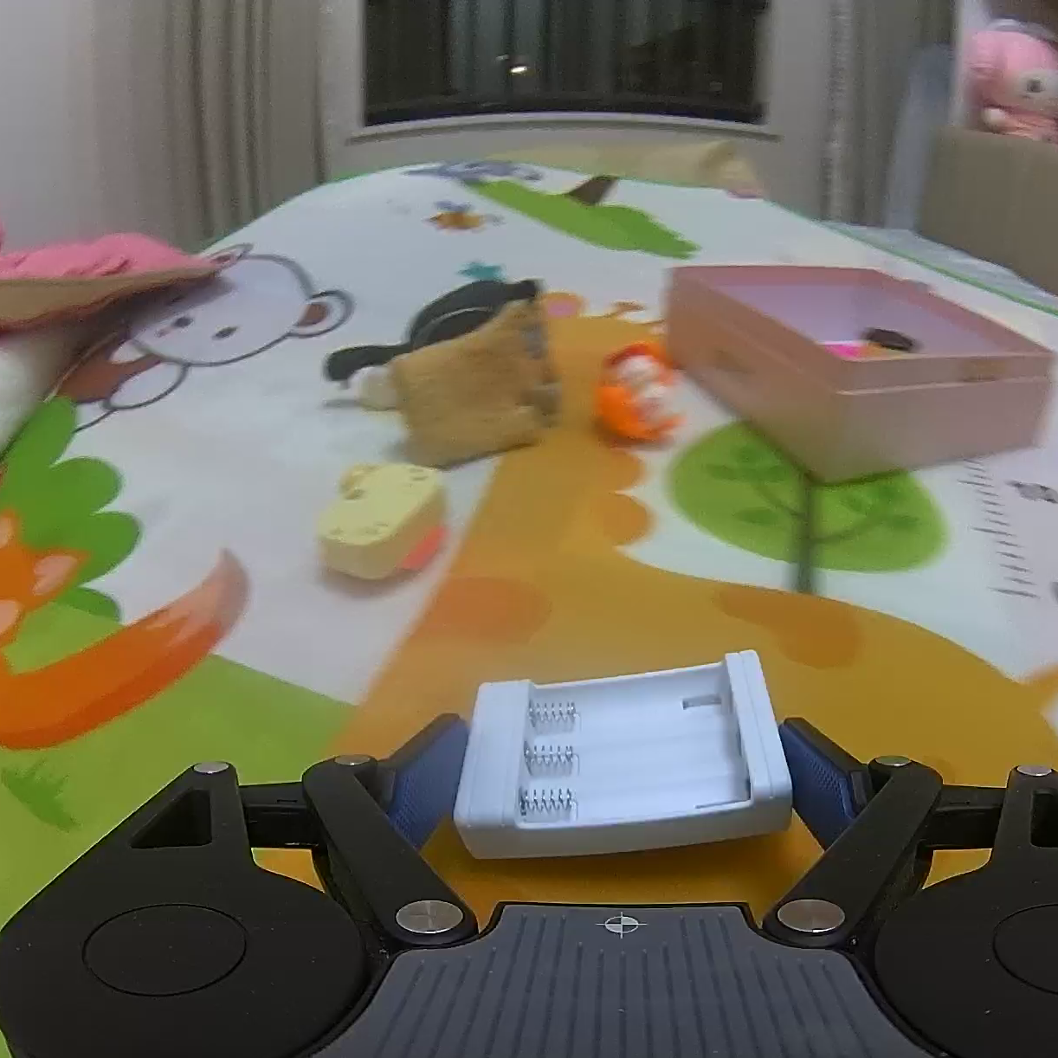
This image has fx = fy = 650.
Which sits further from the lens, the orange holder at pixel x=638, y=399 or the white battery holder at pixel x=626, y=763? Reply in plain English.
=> My answer is the orange holder.
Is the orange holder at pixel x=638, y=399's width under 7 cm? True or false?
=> true
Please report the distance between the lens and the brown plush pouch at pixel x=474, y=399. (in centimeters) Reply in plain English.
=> Roughly 30.9 cm.
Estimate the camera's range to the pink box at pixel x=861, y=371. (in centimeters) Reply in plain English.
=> Estimated at 28.0 cm.
